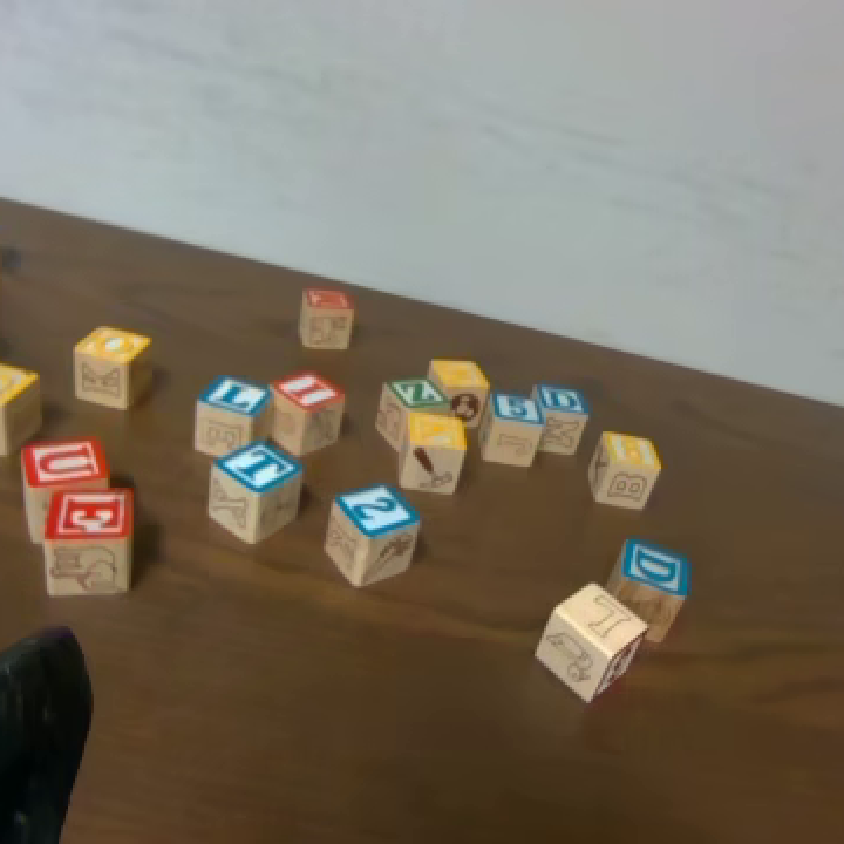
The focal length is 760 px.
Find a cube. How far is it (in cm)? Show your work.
Location: (373, 519)
Opposite edges: (372, 486), (372, 582)
Span in pixels = 582 − 486 = 96 px
Physical span ≈ 4.3 cm
Depth = focal length × physical span ÷ span in pixels = 760 × 4.3 ÷ 96 = 34.0 cm
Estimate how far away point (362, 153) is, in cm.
57.1
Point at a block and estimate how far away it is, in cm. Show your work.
Location: (594, 634)
Opposite edges: (555, 609), (625, 671)
Span in pixels = √((625 − 555)² + (671 − 609)²) = 94 px
Physical span ≈ 3.9 cm
Depth = focal length × physical span ÷ span in pixels = 760 × 3.9 ÷ 94 = 31.5 cm
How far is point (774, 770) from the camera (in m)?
0.308
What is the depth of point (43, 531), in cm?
31.2
